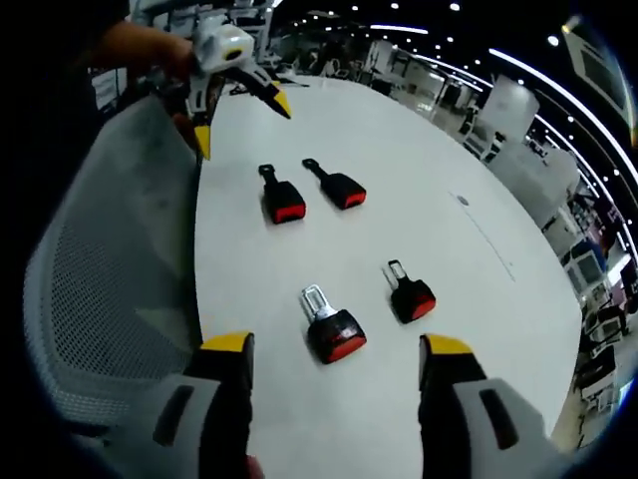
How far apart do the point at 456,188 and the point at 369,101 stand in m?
0.796

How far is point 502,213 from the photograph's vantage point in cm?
52.0

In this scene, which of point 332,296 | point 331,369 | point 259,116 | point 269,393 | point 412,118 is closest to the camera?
point 269,393

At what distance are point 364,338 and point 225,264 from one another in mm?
186

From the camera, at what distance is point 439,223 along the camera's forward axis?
38.4 cm

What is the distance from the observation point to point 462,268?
12.60 inches

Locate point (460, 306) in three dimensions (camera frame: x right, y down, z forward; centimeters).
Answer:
(21.0, 9.8, 27.1)

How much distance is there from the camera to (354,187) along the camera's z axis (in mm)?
341

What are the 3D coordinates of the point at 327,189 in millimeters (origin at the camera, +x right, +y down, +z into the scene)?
(3, -94, 353)

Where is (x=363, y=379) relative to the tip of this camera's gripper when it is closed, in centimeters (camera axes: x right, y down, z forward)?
(3.7, 8.5, 6.7)

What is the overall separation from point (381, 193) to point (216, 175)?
321mm

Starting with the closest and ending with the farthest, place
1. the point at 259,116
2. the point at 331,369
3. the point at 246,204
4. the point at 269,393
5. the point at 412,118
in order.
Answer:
the point at 269,393
the point at 331,369
the point at 246,204
the point at 259,116
the point at 412,118

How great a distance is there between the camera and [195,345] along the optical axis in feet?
0.601

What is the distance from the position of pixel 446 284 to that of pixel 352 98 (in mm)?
1070

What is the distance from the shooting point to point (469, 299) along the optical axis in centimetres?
28.2

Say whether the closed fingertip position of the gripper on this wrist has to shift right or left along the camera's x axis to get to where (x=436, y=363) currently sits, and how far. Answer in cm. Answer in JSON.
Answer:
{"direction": "right", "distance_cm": 4.7}

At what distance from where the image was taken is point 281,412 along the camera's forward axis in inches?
6.19

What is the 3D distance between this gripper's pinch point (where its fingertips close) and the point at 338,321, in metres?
0.081

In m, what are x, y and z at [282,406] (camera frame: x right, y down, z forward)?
(-0.043, 0.162, 0.162)

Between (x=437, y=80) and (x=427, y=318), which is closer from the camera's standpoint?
(x=427, y=318)

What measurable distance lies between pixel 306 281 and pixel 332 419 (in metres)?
0.166

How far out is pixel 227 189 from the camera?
12.87 inches

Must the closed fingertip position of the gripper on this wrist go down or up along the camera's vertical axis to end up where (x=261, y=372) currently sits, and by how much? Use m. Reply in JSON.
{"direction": "down", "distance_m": 0.069}

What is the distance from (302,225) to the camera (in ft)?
1.013

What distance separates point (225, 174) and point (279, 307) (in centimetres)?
27.5

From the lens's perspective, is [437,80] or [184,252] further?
[437,80]
